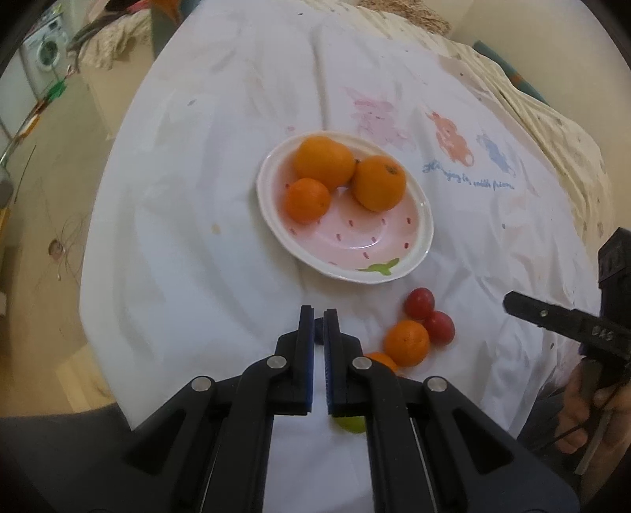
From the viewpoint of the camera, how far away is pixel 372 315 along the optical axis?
221mm

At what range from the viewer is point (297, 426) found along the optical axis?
154mm

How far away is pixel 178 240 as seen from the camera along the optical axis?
0.178m

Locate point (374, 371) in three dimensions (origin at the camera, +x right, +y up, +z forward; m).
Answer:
(0.019, -0.039, 0.071)

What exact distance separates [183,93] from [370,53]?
18.64 inches

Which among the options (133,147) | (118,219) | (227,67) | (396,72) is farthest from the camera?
(396,72)

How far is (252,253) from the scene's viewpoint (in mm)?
203

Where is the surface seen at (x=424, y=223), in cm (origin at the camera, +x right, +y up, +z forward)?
(12.5, 3.5, 26.1)

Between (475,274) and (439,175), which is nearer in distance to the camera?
(475,274)

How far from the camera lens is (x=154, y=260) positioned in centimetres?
16.4

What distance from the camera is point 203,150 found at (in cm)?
20.6

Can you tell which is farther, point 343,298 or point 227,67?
point 227,67

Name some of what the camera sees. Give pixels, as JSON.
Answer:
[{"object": "beige floor", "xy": [51, 205]}, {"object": "washing machine", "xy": [43, 59]}]

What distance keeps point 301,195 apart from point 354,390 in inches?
6.99

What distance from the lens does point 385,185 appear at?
0.772 ft

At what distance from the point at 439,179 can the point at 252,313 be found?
0.301 metres

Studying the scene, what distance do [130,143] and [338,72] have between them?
37.2 centimetres

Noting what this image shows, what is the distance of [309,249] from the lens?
225mm
